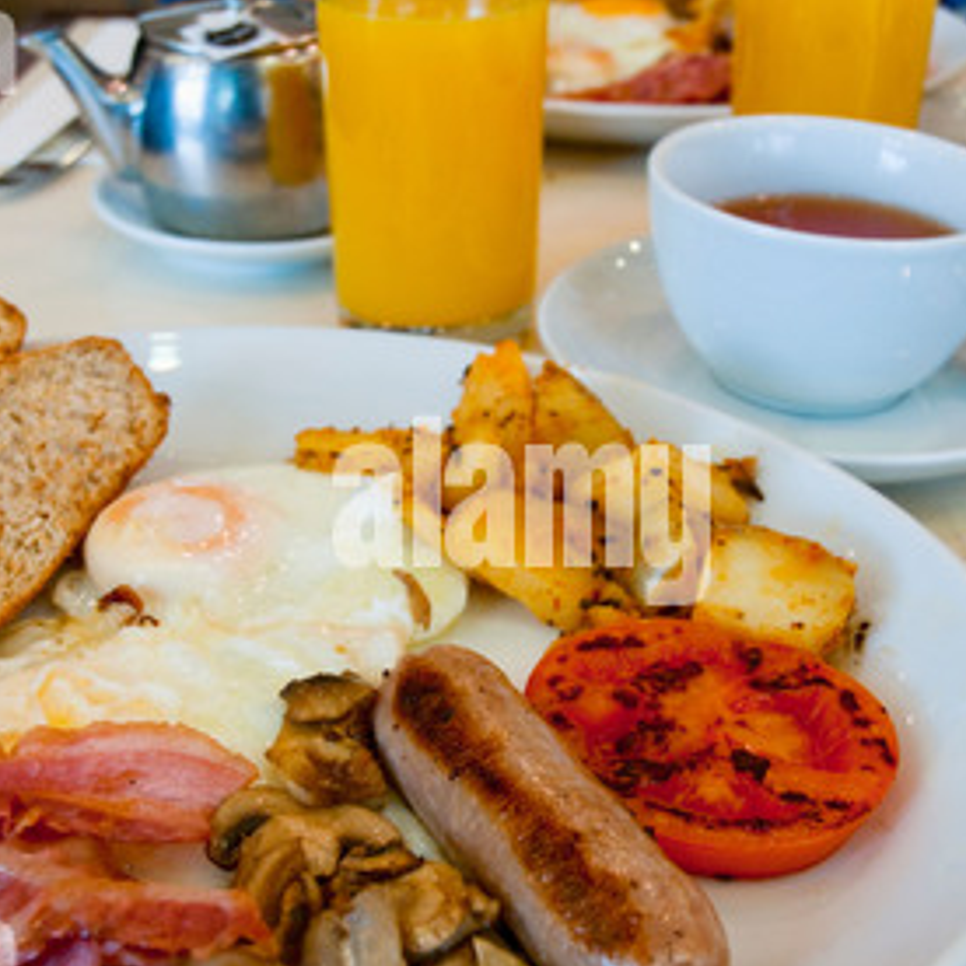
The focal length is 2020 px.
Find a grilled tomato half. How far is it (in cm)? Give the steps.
Position in the image: (722, 740)
Edges: (533, 670), (880, 803)
Span in pixels = √((880 - 533)² + (803 - 670)²) = 372 px
Physical span ≈ 7.7 cm
Depth = focal length · physical span / span in pixels = 2020 · 7.7 / 372 = 41.8 cm
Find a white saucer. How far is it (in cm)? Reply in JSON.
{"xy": [876, 442], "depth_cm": 53.6}
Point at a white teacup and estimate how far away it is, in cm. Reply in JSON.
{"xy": [838, 281], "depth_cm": 51.3}
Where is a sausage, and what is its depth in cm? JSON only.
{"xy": [551, 848], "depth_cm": 36.7}
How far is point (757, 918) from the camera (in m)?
0.389
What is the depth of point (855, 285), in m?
0.512
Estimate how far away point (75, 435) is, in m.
0.489
